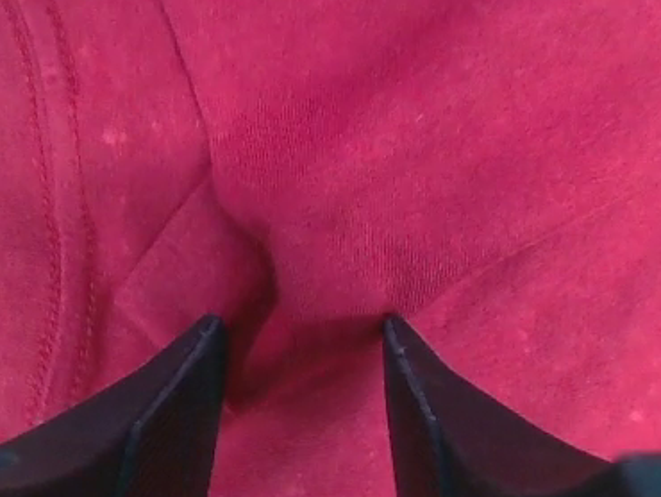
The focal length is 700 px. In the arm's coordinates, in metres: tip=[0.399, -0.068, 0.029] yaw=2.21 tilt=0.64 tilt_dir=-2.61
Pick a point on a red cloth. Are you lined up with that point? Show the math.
Red cloth: at (522, 77)
Where the gripper would land if lowered vertically: (299, 325)
Offset right in the picture: about 0.047 m
Offset up in the picture: about 0.053 m
Picture right, in the arm's axes = (cos(yaw), sin(yaw)) = (cos(2.21), sin(2.21)) = (-0.597, 0.803)
Picture up, in the arm's axes = (-sin(yaw), cos(yaw)) = (-0.803, -0.597)
Move = offset right * picture right + offset up * picture up = 0.047 * (-0.597, 0.803) + 0.053 * (-0.803, -0.597) = (-0.071, 0.006) m
Target = tip + move = (0.399, -0.068) + (-0.071, 0.006) = (0.328, -0.062) m
Distance to move = sqrt((-0.071)^2 + 0.006^2) = 0.071 m
Lined up (within 0.02 m)? 0.071 >= 0.02, so no
